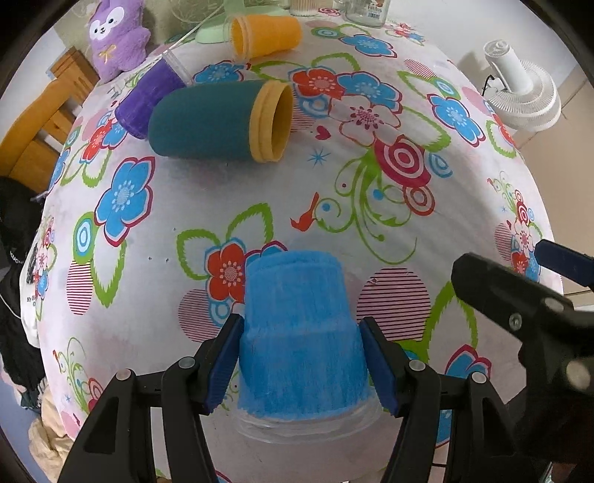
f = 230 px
the surface at x=455, y=154 camera range:
172 mm
depth of the surface at x=232, y=227:
159 mm
measured depth of the surface at x=156, y=417:
129 mm
the surface at x=259, y=166 distance to camera:
168 mm
distance from camera to the surface at x=186, y=383:
63 mm
true distance the surface at x=455, y=154 to the surface at x=212, y=440:
337 mm
spatial distance the surface at x=186, y=383 to the surface at x=337, y=165:
171 mm
